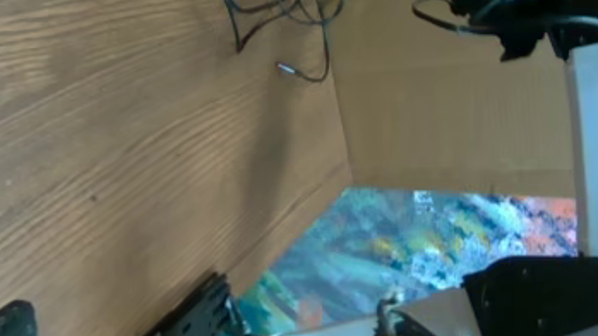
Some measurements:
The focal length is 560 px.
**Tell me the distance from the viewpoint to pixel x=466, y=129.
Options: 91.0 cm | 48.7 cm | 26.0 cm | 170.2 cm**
91.0 cm

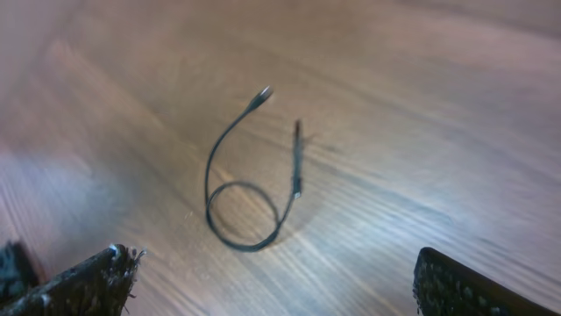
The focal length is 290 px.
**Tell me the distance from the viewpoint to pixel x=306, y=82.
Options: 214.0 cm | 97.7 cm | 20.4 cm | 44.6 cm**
44.6 cm

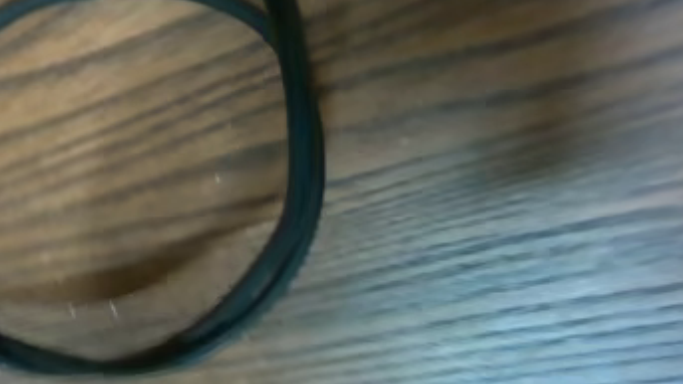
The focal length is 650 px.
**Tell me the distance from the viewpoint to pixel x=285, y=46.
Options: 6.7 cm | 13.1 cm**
13.1 cm

